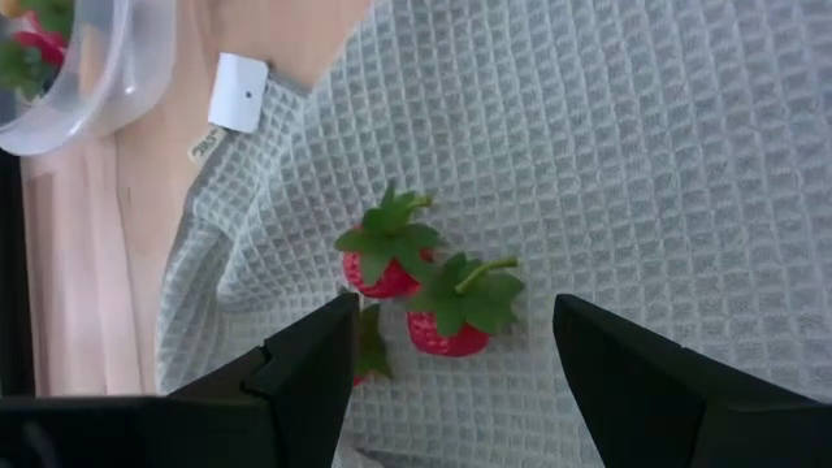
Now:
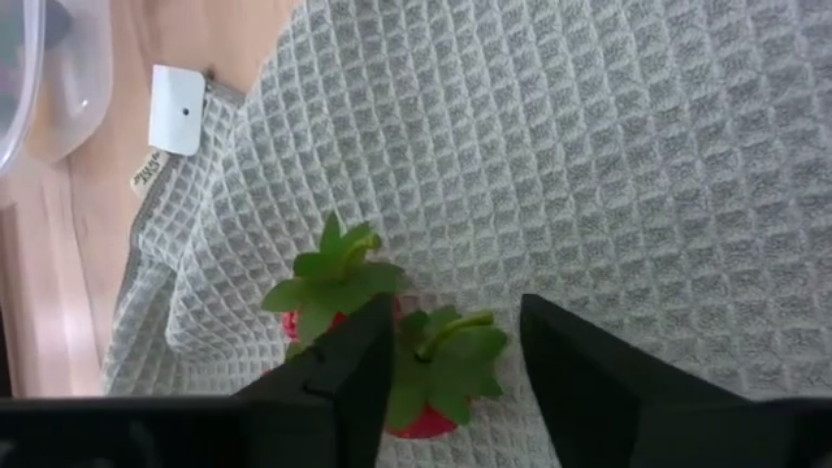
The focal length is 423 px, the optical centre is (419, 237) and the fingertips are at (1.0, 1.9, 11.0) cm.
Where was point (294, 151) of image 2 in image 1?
[355, 131]
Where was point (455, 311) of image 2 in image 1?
[482, 262]
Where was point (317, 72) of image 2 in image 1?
[380, 69]
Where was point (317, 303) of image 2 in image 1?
[375, 250]
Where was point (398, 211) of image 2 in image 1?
[437, 184]
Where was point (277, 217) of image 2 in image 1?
[334, 185]
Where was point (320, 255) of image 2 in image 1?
[381, 210]
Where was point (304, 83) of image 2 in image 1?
[368, 77]
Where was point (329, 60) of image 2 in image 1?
[391, 60]
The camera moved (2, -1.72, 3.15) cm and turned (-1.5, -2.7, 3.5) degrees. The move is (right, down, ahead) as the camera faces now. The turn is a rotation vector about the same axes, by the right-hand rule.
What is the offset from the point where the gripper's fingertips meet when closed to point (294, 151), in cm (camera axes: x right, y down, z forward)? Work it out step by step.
In image 1: (355, 131)
Lens distortion: small
With the camera's turn undone = (355, 131) rotated by (1.5, 2.7, -3.5) degrees = (368, 123)
Parallax in x = 368 - 294 = 74 px
Pixels from centre = 368 - 419 = -51 px
Depth = (focal length × move right - pixels from centre × move ahead) / parallax = (423 × 2 - (-51) × 3.15) / 74 = (846 - (-160.65)) / 74 = 1006.65 / 74 = 13.6 cm
Right of the camera = (x - centre x) × depth / focal length = (294 - 419) × 13.6 / 423 = -4.0 cm
Down from the camera = (y - centre y) × depth / focal length = (151 - 237) × 13.6 / 423 = -2.8 cm
Offset = (right, down, depth) - fingertips = (-4.0, -2.8, 13.6) - (1.0, 1.9, 11.0) = (-5.0, -4.7, 2.6) cm
Between the fingers? no
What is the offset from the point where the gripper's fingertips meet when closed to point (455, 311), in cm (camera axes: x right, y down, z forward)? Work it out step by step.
In image 1: (482, 262)
Lens distortion: small
With the camera's turn undone = (482, 262) rotated by (1.5, 2.7, -3.5) degrees = (504, 247)
Parallax in y = 247 - 311 = -64 px
Pixels from centre = 247 - 237 = 10 px
Depth = (focal length × move down - pixels from centre × move ahead) / parallax = (423 × (-1.72) - 10 × 3.15) / (-64) = (-727.56 - 31.5) / (-64) = -759.06 / (-64) = 11.9 cm
Right of the camera = (x - centre x) × depth / focal length = (455 - 419) × 11.9 / 423 = 1.0 cm
Down from the camera = (y - centre y) × depth / focal length = (311 - 237) × 11.9 / 423 = 2.1 cm
Offset = (right, down, depth) - fingertips = (1.0, 2.1, 11.9) - (1.0, 1.9, 11.0) = (0.0, 0.2, 0.9) cm
Between the fingers? maybe
